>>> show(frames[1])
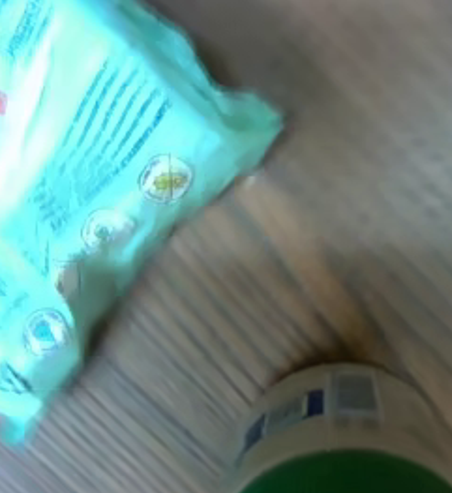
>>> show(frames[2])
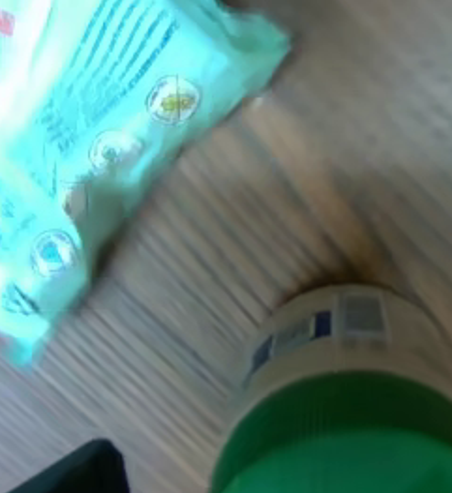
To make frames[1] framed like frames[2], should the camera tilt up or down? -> down
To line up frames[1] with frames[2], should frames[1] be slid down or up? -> up
